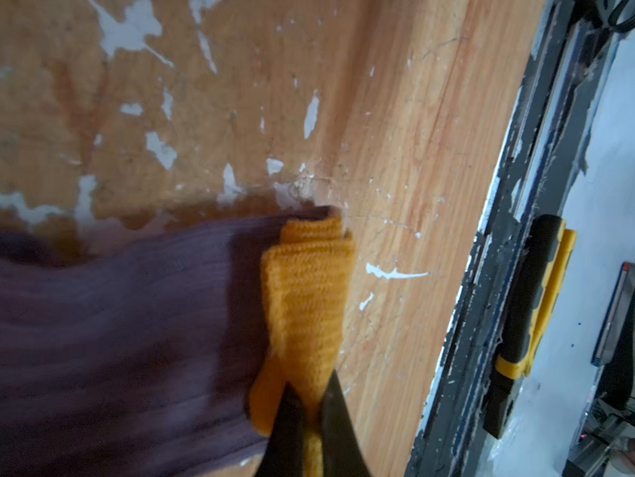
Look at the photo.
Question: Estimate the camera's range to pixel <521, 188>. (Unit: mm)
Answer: 207

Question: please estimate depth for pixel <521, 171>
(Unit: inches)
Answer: 8

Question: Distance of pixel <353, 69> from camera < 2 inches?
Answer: no

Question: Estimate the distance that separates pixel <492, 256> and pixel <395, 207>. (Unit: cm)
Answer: 12

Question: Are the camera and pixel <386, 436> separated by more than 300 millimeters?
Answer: no

